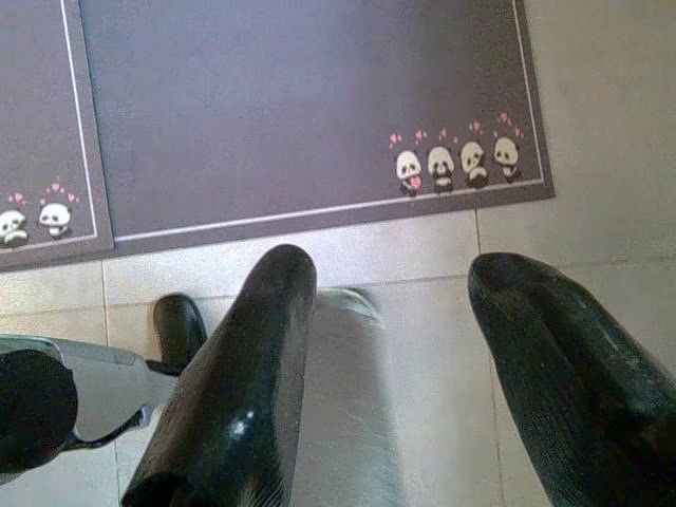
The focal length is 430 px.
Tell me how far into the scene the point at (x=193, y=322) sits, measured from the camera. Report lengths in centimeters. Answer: 60.5 cm
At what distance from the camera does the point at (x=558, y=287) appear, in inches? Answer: 2.9 in
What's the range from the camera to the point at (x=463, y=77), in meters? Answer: 0.626 m
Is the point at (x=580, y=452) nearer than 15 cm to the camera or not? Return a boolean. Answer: true
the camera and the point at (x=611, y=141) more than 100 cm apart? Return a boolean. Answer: false
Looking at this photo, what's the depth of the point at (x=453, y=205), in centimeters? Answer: 62.3 cm
